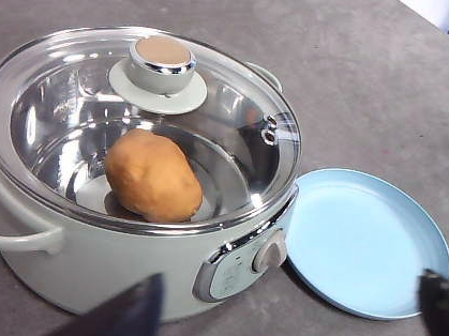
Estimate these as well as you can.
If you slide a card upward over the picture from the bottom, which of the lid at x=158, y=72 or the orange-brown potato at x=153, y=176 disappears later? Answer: The lid.
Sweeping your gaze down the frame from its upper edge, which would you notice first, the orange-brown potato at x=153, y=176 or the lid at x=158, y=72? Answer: The lid.
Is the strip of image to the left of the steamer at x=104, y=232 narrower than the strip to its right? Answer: Yes.
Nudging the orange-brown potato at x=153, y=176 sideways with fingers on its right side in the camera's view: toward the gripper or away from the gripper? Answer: Away from the gripper.
